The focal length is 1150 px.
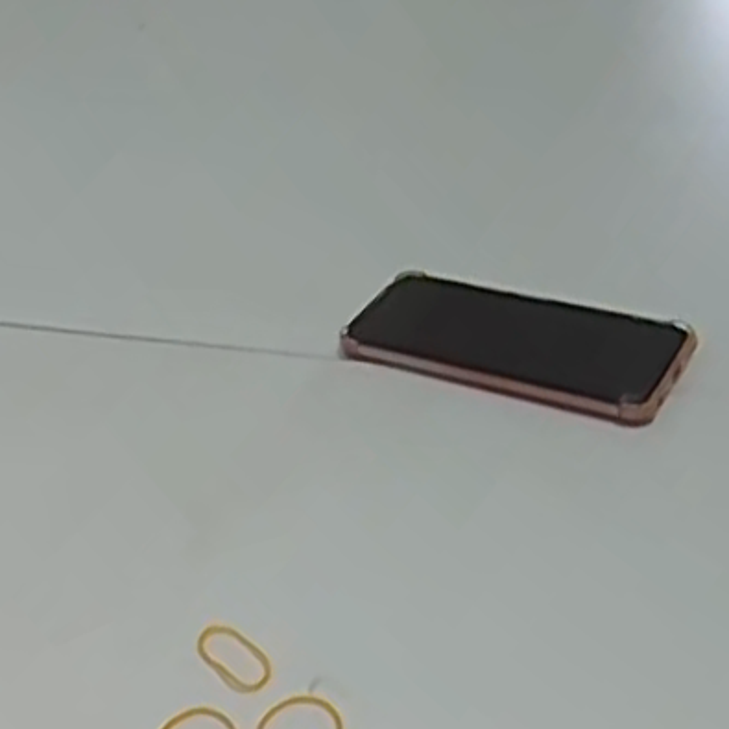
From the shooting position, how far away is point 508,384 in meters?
0.561

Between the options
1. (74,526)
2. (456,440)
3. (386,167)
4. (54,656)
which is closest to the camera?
(54,656)

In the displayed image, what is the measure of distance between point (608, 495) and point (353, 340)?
0.495ft

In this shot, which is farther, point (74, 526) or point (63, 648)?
point (74, 526)

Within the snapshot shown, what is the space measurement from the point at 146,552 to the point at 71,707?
0.276 feet

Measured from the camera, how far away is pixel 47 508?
0.511 metres

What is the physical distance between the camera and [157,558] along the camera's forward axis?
49.0 cm

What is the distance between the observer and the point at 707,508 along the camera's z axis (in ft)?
1.703

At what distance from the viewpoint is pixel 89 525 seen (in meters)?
0.498

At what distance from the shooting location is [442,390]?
1.881ft

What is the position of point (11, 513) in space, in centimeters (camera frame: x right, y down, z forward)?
(-16.1, 6.8, 51.5)

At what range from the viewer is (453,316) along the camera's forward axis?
60.2 cm

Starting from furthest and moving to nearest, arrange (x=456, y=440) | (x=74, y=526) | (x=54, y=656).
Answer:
(x=456, y=440) → (x=74, y=526) → (x=54, y=656)

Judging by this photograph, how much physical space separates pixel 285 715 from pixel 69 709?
0.276 ft

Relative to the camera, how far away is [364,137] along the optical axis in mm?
1557

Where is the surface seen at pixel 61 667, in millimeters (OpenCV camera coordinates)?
(-120, 120, 444)

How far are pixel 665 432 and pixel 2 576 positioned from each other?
0.304m

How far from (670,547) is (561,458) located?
0.063 m

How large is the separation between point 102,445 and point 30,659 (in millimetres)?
120

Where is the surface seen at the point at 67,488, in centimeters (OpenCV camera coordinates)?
(-13.6, 5.6, 51.6)

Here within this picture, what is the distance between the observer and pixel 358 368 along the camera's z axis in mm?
595

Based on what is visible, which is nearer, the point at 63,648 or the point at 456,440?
the point at 63,648

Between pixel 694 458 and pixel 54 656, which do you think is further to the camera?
pixel 694 458
